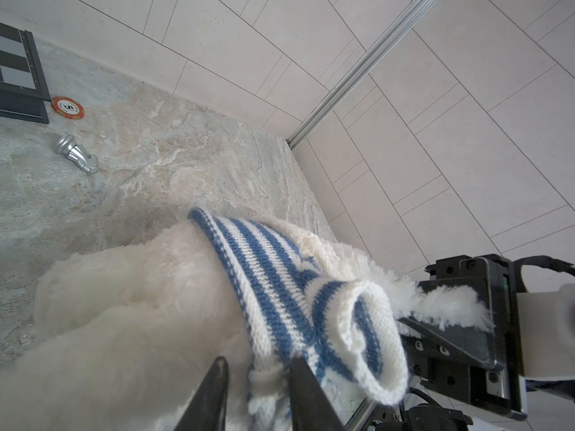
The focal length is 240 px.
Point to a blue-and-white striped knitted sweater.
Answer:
(272, 276)

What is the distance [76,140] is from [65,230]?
0.466 ft

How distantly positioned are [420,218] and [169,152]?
0.646 metres

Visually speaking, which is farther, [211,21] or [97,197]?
[211,21]

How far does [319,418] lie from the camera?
61 millimetres

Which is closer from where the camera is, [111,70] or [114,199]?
[114,199]

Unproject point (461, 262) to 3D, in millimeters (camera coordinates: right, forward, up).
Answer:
(136, 208, -36)

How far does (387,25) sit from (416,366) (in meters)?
0.806

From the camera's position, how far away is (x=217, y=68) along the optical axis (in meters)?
0.582

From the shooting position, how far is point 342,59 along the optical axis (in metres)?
0.746

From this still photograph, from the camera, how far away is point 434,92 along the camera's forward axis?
0.692 m

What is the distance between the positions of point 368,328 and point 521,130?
0.719 metres

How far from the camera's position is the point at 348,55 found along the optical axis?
2.450 feet

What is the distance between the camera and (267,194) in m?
0.611

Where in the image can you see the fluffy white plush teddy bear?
(133,298)

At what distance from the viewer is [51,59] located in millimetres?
361

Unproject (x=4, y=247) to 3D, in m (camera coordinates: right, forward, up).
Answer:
(-0.287, 0.208, -0.029)

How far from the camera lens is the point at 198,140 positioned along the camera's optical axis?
0.525 meters

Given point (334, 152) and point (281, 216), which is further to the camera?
point (334, 152)
